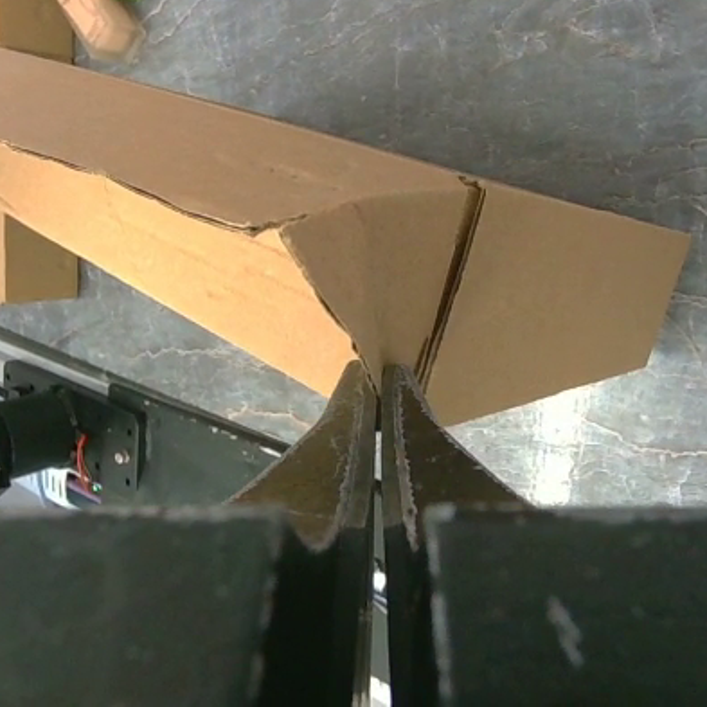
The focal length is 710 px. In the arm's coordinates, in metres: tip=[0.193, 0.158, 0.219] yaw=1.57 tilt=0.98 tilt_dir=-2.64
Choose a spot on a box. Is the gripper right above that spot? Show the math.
Box: at (319, 249)
Going straight down, the gripper lands at: (450, 357)
Error right in the image: about 0.003 m
Error up in the image: about 0.027 m
Image right, in the arm's axes = (cos(yaw), sin(yaw)) = (cos(1.57), sin(1.57)) = (0.001, 1.000)
Image up, in the arm's axes = (-sin(yaw), cos(yaw)) = (-1.000, 0.001)
Move = error right * image right + error up * image up = 0.003 * (0.001, 1.000) + 0.027 * (-1.000, 0.001) = (-0.027, 0.003) m
Target = tip + move = (0.193, 0.158) + (-0.027, 0.003) = (0.166, 0.161) m
Distance to move = sqrt((-0.027)^2 + 0.003^2) = 0.027 m
Lined up (within 0.02 m)? 0.027 >= 0.02, so no
